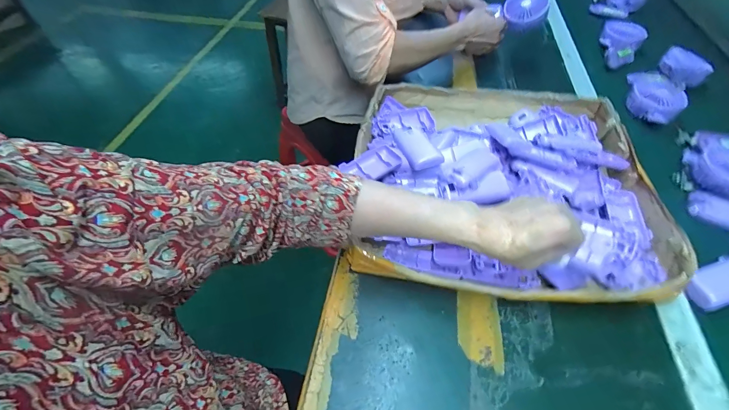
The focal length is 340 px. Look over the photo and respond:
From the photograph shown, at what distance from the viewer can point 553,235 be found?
0.327 metres

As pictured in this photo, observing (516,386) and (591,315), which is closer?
(516,386)

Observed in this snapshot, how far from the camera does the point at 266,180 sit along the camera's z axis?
1.035ft

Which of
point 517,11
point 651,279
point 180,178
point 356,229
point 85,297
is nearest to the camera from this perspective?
point 85,297

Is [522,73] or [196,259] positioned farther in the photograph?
[522,73]

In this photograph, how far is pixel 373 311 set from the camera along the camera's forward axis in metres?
0.415

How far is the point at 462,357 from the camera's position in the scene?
1.260 feet

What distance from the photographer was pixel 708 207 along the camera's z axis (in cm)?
52.8

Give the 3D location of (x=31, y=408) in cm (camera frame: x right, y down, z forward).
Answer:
(-15.6, 9.5, 16.1)

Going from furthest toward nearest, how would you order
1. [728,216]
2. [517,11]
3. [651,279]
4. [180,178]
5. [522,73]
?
[522,73], [517,11], [728,216], [651,279], [180,178]

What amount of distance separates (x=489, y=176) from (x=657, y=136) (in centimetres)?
47.1

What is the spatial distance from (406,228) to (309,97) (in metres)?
0.648

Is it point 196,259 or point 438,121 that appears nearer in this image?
point 196,259

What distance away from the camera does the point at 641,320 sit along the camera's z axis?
406 mm

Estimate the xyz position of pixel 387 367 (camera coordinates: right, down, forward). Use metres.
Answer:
(0.025, 0.179, 0.378)

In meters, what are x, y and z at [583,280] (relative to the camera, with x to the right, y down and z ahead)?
(0.263, 0.090, 0.413)

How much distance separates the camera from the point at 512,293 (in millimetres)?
392

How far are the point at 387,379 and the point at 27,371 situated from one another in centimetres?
29.9

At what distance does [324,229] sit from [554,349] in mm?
296

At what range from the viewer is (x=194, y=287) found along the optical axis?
0.862ft

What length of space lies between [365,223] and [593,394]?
0.998 ft

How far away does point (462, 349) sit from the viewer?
38.9cm

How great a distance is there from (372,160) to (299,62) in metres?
0.489
